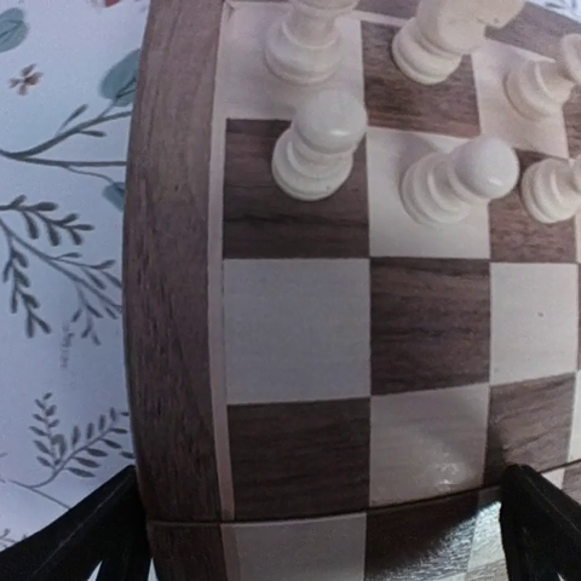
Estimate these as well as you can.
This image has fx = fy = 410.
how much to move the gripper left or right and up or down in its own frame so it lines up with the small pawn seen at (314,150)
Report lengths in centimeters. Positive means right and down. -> [-0.3, -7.8]
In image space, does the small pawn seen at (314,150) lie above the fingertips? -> yes
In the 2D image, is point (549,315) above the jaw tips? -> yes
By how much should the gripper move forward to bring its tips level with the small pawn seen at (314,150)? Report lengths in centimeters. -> 1.3
